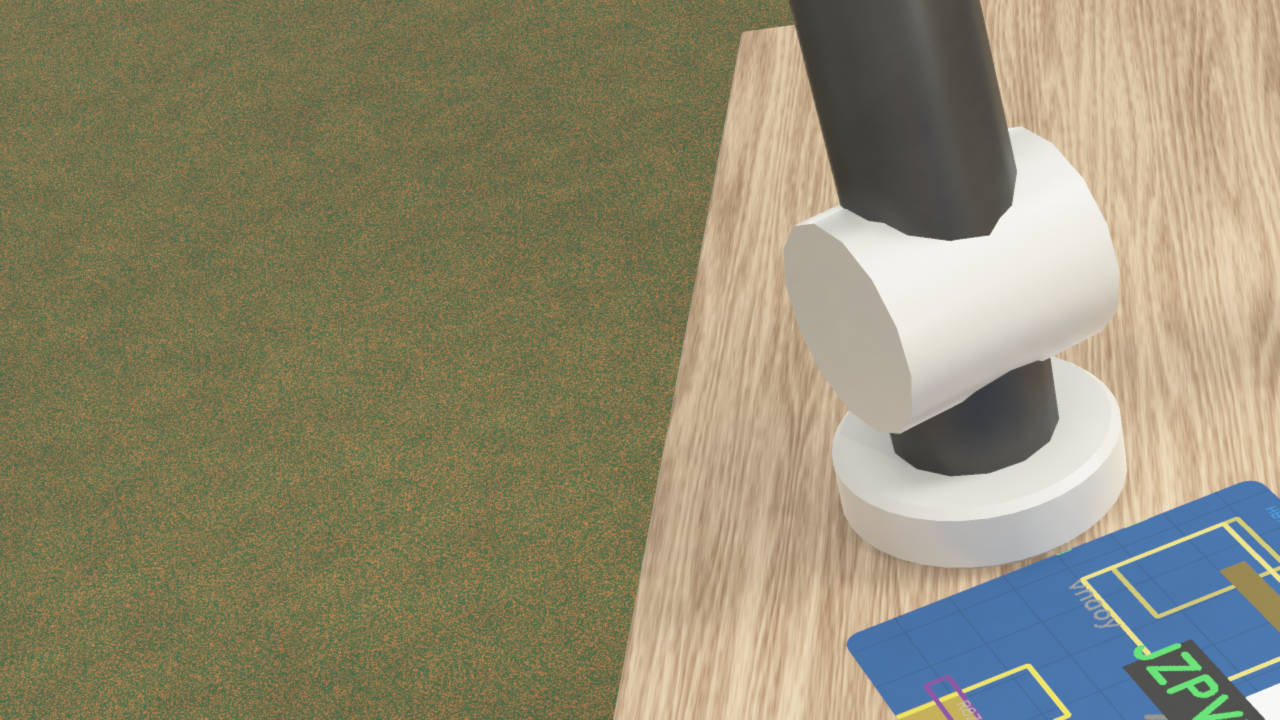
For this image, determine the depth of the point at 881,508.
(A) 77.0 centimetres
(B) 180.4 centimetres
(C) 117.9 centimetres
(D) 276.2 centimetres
C
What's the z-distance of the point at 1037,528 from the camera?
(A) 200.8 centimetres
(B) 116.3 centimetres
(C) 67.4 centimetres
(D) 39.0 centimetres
B
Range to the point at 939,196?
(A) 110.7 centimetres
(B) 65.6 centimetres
A
